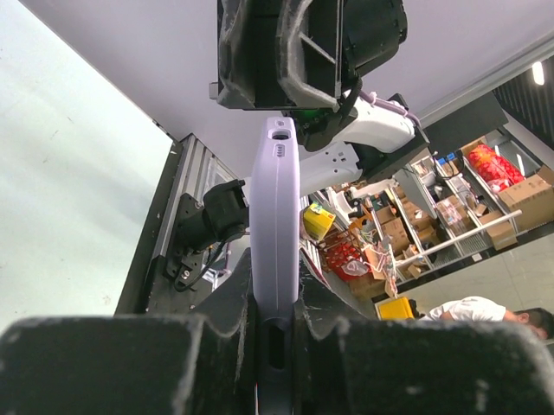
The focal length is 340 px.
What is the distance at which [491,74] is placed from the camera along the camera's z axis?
0.772 metres

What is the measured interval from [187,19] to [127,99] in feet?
0.646

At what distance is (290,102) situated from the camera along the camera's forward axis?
0.625 feet

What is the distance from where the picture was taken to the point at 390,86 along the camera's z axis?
2.572 feet

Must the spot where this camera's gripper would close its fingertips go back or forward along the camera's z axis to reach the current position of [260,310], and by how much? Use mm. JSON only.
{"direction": "back", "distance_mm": 72}

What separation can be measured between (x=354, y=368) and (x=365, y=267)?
4151 mm

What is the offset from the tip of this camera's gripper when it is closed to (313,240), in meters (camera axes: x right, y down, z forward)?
(0.115, 0.086, 0.989)

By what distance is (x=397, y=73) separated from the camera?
764 mm

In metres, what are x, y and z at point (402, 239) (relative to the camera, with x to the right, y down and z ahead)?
(1.679, 0.412, 4.646)

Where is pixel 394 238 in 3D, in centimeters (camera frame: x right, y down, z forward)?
(158.5, 39.2, 468.7)

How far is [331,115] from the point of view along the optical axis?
0.330 meters

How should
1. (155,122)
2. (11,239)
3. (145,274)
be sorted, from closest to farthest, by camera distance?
(11,239) → (145,274) → (155,122)

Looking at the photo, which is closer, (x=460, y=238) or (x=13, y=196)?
(x=13, y=196)

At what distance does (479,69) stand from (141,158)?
0.769 m

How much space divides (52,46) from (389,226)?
15.504 ft

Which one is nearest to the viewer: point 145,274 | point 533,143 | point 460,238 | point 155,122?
point 145,274

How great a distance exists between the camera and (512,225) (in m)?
4.102

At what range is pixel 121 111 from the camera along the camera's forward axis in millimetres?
642

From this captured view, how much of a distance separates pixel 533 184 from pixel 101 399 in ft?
16.569

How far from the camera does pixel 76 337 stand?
0.108 feet

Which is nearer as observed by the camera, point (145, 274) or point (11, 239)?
point (11, 239)

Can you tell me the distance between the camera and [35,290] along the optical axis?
0.364 metres

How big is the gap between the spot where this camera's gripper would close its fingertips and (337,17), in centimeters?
14.1

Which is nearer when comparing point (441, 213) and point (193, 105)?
point (193, 105)

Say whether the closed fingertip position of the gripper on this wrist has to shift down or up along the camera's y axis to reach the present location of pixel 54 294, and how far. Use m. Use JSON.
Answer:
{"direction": "down", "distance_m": 0.078}

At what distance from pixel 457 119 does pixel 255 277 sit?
1.038m

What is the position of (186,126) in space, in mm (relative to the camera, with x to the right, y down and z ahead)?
(-225, -200, 810)
